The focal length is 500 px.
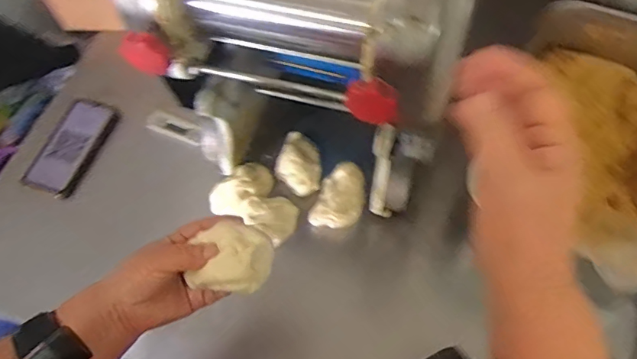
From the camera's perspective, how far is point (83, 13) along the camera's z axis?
34.16 inches

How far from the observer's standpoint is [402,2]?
390 mm

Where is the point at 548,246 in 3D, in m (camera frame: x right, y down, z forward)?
(0.117, 0.034, 0.257)

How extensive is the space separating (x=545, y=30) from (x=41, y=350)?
2.258 ft

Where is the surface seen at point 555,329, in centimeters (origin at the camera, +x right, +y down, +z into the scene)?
(12.2, 7.7, 26.0)

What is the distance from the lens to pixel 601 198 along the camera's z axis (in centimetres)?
60.7

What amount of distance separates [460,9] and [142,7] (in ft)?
0.902

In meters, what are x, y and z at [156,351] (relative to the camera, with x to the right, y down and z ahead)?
(-0.251, 0.267, 0.779)

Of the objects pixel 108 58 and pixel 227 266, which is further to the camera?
pixel 108 58

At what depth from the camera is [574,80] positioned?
0.688m

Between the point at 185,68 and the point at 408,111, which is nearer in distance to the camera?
the point at 408,111

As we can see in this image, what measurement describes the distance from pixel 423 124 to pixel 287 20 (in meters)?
0.158

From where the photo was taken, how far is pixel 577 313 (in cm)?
26.0

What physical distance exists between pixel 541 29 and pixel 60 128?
0.712 metres

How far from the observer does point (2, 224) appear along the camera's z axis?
2.293ft

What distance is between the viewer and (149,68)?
1.484 feet

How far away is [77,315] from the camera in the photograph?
42.6cm

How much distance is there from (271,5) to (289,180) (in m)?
0.289

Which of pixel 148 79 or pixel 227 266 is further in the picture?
pixel 148 79

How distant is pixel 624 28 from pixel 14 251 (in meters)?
0.888

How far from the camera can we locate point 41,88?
1.039 meters

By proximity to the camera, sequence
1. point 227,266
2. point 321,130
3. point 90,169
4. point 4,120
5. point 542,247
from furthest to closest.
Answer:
1. point 4,120
2. point 321,130
3. point 90,169
4. point 227,266
5. point 542,247

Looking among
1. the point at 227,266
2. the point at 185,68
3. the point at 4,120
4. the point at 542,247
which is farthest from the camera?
the point at 4,120
